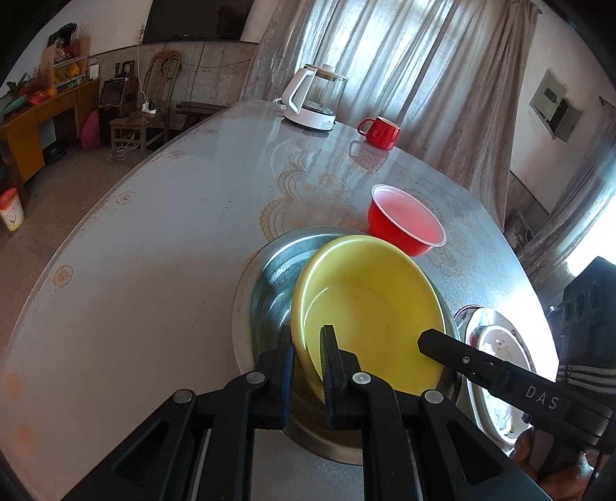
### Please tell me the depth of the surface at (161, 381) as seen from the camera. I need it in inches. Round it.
5

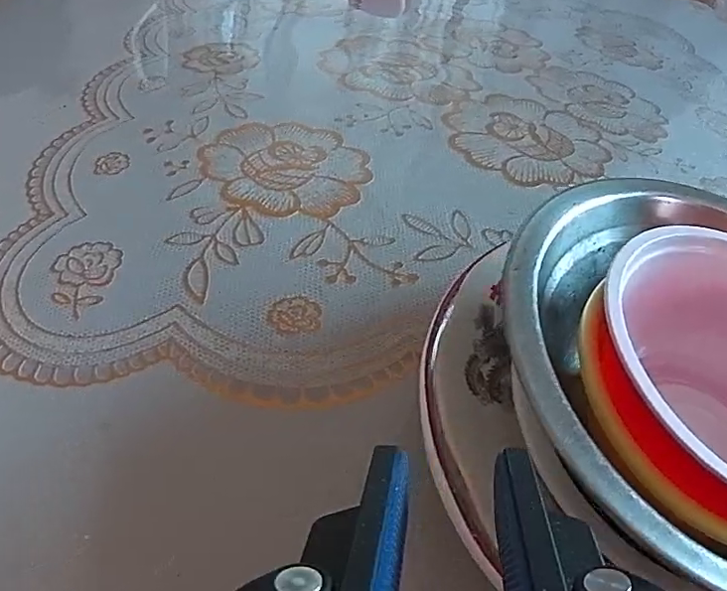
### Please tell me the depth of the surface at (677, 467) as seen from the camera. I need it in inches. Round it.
5

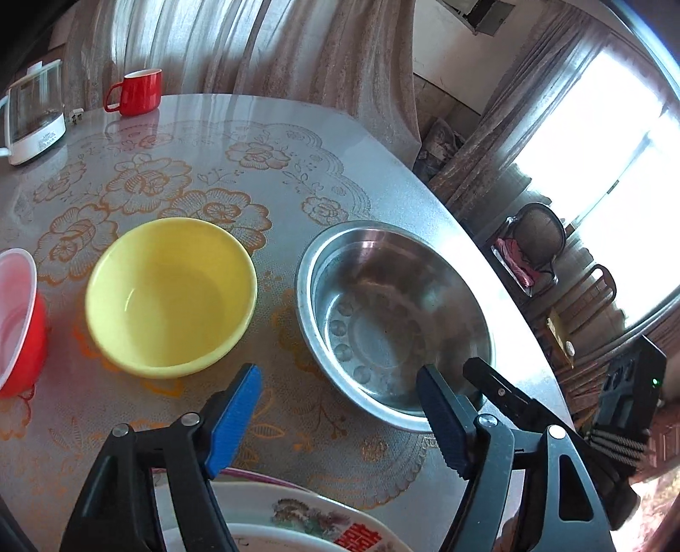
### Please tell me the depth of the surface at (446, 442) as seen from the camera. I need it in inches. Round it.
3

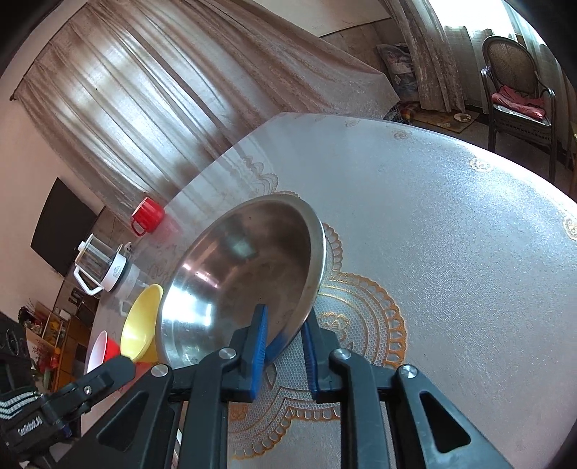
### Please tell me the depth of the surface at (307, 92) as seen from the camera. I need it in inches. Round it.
49

